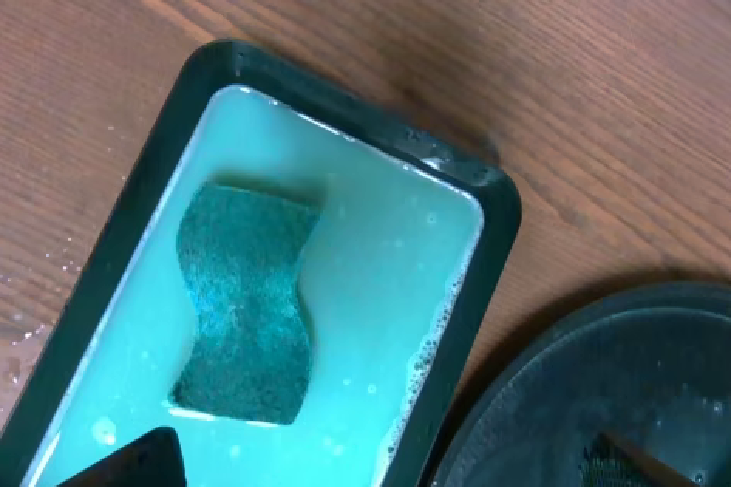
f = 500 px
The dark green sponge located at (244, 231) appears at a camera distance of 253 mm.
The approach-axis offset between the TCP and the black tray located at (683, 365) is 199 mm.
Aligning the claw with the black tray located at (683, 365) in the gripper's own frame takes 198 mm right and 123 mm down.
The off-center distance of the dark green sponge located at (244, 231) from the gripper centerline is 70 mm left.
